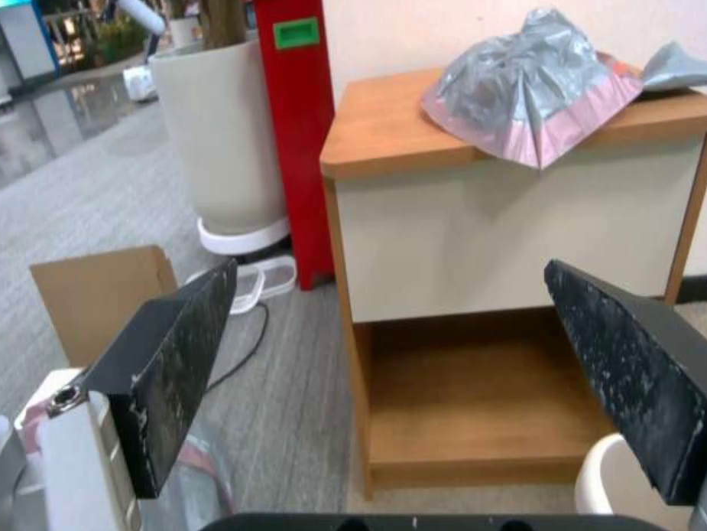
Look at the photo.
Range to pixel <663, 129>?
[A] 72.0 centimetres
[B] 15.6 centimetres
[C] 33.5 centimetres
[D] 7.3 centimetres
[C] 33.5 centimetres
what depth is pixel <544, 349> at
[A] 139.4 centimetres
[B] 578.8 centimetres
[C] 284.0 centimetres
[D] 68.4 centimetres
[D] 68.4 centimetres
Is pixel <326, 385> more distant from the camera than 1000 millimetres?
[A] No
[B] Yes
[A] No
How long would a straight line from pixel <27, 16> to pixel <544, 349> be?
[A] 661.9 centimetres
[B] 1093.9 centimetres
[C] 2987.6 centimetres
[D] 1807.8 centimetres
[A] 661.9 centimetres
